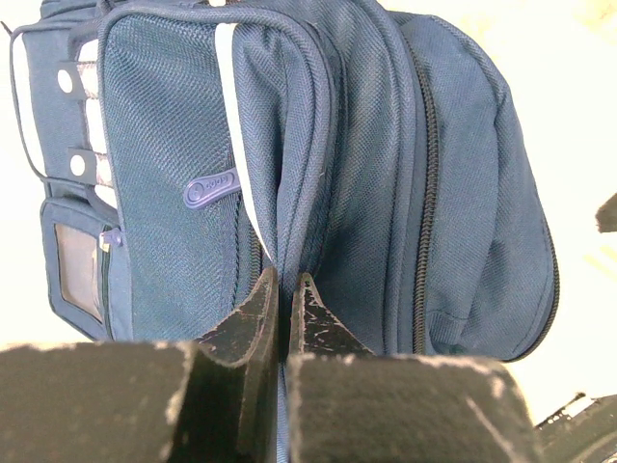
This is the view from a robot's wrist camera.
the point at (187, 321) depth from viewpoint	174 millimetres
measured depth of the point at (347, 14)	138 millimetres
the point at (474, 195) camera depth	164 millimetres
